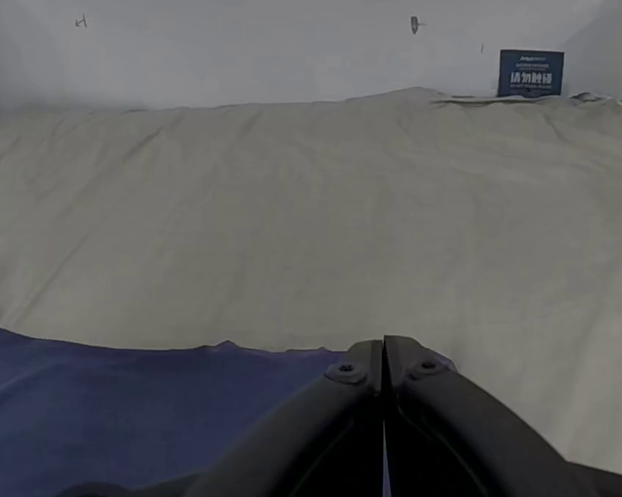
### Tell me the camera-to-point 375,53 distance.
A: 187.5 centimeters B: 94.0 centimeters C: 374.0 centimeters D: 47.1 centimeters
B

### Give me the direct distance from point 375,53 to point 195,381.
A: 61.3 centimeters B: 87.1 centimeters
B

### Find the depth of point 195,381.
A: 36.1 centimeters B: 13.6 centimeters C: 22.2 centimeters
A

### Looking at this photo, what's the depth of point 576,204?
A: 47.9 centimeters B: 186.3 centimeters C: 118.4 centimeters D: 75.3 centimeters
A

